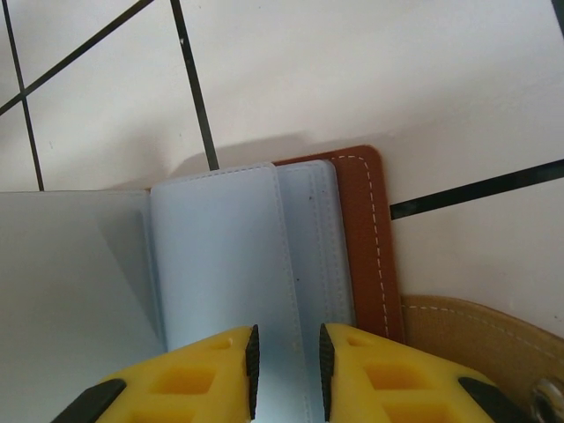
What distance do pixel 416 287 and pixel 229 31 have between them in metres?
0.098

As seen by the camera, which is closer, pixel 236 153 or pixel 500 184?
pixel 500 184

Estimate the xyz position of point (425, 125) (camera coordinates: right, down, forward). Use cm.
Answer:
(3.7, -2.3, 8.8)

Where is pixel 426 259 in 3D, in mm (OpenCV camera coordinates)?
(37, 11, 89)

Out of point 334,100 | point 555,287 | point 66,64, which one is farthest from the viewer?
point 66,64

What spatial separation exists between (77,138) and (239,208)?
0.094 metres

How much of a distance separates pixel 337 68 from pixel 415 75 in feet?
0.071

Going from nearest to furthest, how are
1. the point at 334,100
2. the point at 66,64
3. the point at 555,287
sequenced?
the point at 555,287 < the point at 334,100 < the point at 66,64

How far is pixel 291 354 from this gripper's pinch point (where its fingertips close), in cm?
0.9

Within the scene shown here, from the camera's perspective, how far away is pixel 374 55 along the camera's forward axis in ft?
0.306

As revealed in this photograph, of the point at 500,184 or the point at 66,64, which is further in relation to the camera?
the point at 66,64

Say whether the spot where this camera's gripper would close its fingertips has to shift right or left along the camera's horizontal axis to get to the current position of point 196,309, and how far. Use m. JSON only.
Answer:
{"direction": "left", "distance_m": 0.029}

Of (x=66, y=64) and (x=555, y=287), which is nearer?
(x=555, y=287)

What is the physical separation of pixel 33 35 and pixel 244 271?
0.157 metres

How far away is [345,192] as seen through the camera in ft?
0.317

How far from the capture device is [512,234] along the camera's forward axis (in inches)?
3.18

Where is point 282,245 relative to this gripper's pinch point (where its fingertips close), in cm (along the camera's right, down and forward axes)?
(-0.2, -2.6, 0.6)

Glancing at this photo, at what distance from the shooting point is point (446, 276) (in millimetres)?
87

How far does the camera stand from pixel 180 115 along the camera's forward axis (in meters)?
0.124

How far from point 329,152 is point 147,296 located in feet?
0.258

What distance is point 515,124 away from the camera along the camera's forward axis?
8.0 centimetres

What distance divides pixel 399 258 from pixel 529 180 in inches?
1.37

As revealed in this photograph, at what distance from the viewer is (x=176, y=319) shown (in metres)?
0.116

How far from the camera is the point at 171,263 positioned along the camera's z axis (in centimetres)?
11.6

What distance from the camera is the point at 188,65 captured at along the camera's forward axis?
122mm

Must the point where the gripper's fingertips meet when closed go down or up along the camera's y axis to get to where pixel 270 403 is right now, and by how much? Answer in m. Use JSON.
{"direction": "down", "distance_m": 0.022}

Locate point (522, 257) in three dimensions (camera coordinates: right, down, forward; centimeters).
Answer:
(5.6, 1.0, 8.0)
